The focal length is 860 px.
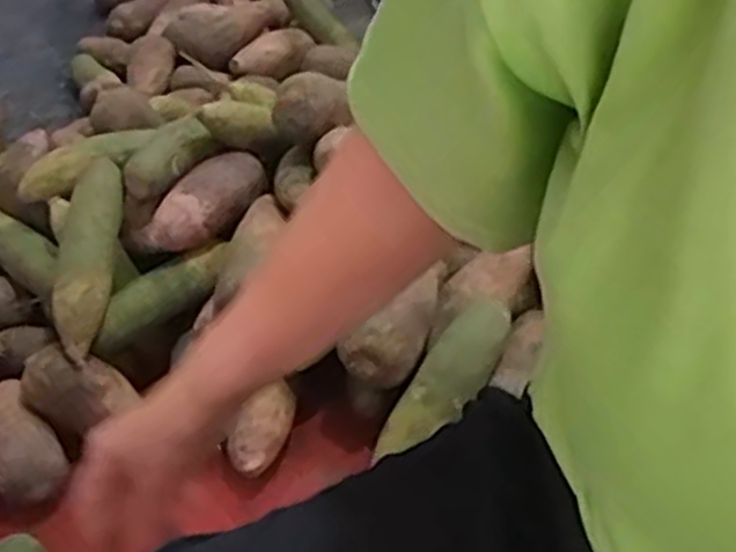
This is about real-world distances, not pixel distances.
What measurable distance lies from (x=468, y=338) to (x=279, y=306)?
36.8 cm

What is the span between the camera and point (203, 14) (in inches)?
56.91

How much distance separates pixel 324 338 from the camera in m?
0.49

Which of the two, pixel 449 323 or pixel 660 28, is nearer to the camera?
pixel 660 28

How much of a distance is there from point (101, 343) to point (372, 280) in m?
0.46

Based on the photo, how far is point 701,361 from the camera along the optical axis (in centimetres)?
22.3

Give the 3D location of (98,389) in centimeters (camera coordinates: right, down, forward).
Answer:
(-25.9, 10.9, 79.7)

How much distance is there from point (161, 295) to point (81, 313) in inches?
3.85

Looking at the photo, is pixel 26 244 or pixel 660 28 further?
pixel 26 244

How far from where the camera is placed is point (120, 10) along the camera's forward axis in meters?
1.50

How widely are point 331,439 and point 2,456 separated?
0.31 meters

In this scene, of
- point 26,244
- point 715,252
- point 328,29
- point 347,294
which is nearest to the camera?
point 715,252

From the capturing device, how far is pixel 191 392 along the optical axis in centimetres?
48.1

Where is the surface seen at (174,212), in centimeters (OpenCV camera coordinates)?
(-19.9, -6.5, 85.8)

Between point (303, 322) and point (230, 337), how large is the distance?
0.145ft

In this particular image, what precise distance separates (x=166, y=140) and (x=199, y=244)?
0.12 m

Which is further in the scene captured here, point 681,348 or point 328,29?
point 328,29

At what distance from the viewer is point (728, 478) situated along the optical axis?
0.23 metres

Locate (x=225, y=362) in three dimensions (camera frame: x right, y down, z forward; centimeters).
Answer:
(-8.1, 4.9, 47.8)

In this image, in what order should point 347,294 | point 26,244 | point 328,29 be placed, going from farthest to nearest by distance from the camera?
point 328,29 > point 26,244 > point 347,294

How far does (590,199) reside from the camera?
0.26 meters

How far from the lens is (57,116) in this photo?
4.386ft

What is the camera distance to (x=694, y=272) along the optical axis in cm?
21.8
